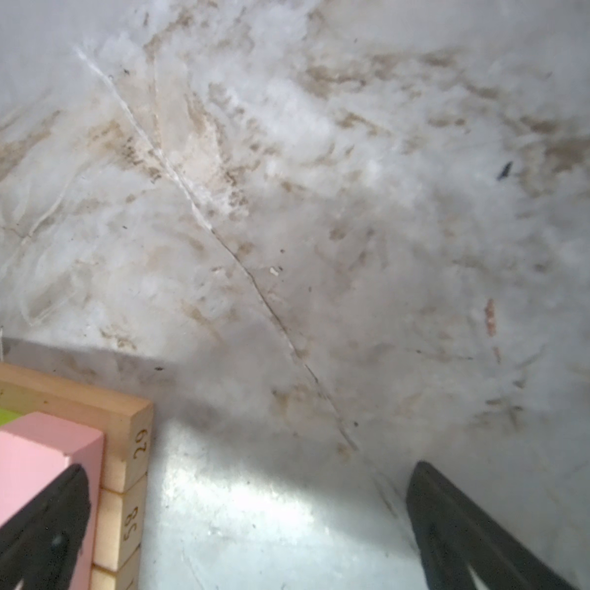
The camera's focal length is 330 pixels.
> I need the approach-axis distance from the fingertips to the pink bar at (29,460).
0.6 centimeters
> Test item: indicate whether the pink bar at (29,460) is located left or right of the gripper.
left
